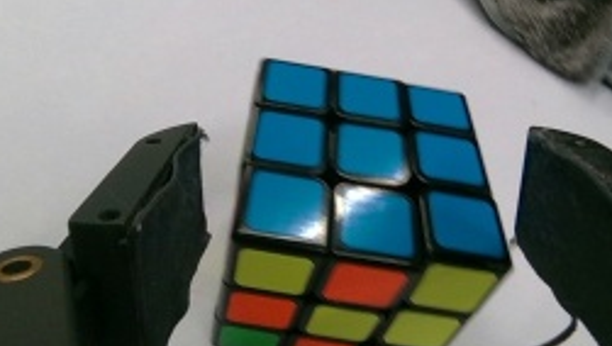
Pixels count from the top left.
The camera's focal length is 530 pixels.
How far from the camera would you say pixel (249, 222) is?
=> about 9.5cm
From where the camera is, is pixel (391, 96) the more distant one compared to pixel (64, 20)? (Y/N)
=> N
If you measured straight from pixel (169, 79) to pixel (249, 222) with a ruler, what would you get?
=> about 13.2cm
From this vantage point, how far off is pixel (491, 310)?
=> about 16.9cm
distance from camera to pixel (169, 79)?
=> about 21.0cm
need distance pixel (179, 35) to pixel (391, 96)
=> about 13.1cm
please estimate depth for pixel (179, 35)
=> about 23.0cm
